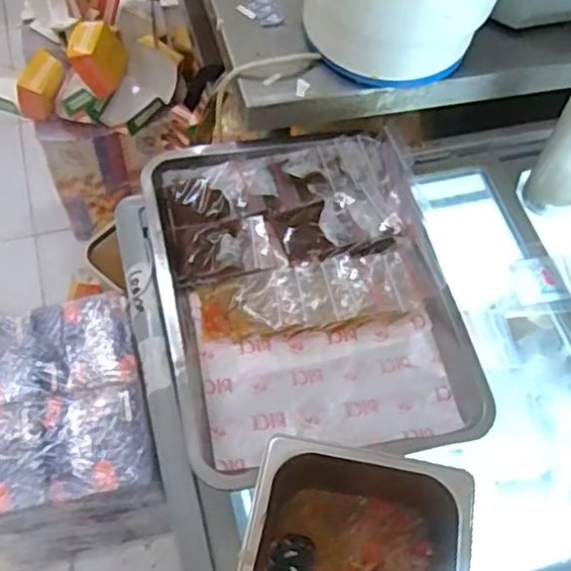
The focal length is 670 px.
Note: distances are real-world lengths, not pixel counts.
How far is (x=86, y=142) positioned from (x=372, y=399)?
1.081 meters

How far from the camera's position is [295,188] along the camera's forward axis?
2.560 ft

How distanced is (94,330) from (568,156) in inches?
31.70

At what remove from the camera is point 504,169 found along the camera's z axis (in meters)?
0.860

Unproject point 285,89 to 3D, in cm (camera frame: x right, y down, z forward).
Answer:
(0.0, -20.8, 73.6)

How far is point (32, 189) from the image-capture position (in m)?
1.843

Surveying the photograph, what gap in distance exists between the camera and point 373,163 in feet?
2.592

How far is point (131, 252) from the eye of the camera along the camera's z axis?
0.767m

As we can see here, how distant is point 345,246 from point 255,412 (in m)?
0.213

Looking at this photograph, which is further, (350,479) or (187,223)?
(187,223)

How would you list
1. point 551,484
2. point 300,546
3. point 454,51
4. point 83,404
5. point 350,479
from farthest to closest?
point 83,404, point 551,484, point 454,51, point 350,479, point 300,546

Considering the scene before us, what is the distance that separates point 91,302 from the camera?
3.958ft

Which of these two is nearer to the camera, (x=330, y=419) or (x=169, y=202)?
(x=330, y=419)

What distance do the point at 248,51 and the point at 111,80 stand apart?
744 mm

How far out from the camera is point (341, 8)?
27.54 inches

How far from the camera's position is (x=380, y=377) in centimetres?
68.8

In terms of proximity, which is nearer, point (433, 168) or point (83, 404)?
point (433, 168)

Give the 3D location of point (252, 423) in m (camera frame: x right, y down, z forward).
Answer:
(-0.032, 0.135, 0.646)

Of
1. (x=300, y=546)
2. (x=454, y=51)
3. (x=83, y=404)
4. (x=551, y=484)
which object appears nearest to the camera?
(x=300, y=546)

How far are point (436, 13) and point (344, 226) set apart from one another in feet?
0.760

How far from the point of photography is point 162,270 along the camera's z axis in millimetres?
685

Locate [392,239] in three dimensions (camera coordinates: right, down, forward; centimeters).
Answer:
(11.7, -4.9, 74.2)

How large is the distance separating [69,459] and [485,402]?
69.9 cm
